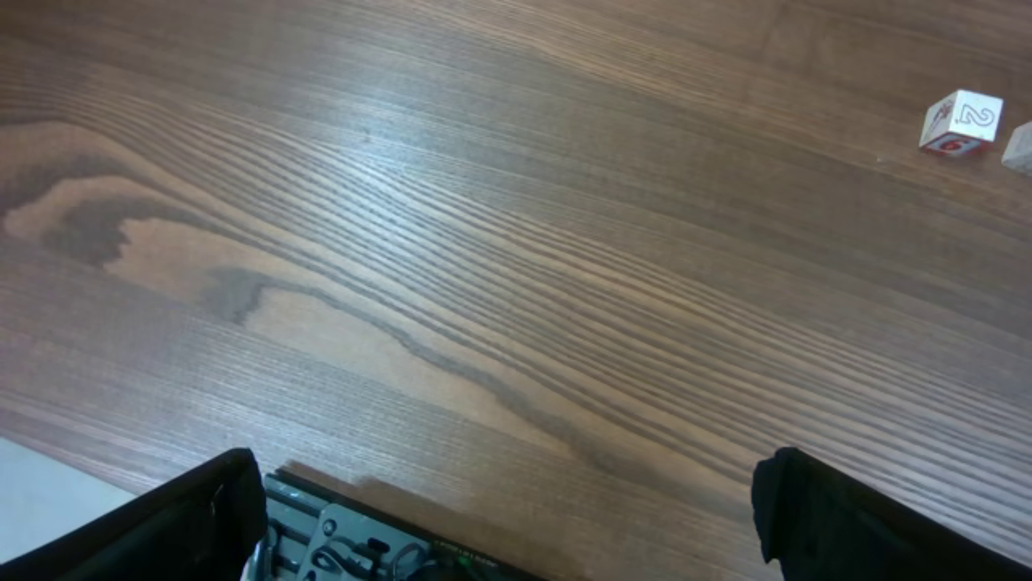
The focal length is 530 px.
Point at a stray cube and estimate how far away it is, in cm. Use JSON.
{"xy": [963, 120], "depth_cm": 34.3}
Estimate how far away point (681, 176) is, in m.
0.383
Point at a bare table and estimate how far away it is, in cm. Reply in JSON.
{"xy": [482, 242], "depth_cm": 38.8}
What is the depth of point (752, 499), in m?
0.357
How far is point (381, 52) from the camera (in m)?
0.410
